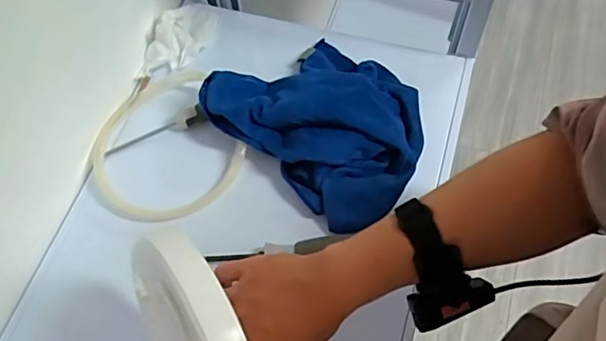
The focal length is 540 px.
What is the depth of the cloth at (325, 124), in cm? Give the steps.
Endpoints: (212, 73), (376, 221)
Physical size ≈ 25.5 cm
Size in pixels = sqrt((376 - 212)^2 + (221 - 73)^2) = 221 px
Distance from the camera = focal length * physical size / size in pixels = 540 * 25.5 / 221 = 62.3 cm
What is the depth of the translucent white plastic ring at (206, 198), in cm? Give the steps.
Endpoints: (115, 211), (242, 141)
Physical size ≈ 17.0 cm
Size in pixels = sqrt((242 - 115)^2 + (211 - 141)^2) = 145 px
Distance from the camera = focal length * physical size / size in pixels = 540 * 17.0 / 145 = 63.3 cm
